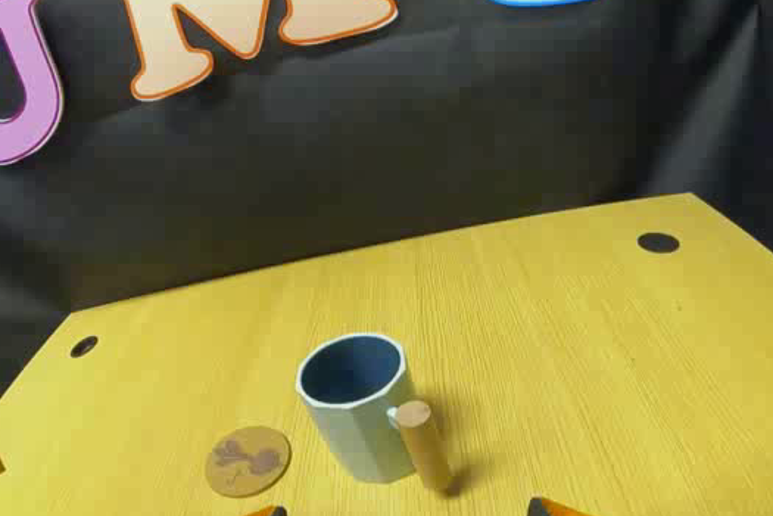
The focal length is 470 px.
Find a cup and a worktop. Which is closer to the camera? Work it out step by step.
Cup: pixel (359, 406), depth ≈ 30.1 cm
Worktop: pixel (725, 388), depth ≈ 33.7 cm
Compare the depths: 30.1 < 33.7
Closer to the camera: cup
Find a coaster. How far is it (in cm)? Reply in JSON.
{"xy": [248, 460], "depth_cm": 39.6}
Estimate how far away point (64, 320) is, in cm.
74.8
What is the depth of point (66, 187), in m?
0.570
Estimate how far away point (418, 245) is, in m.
0.697
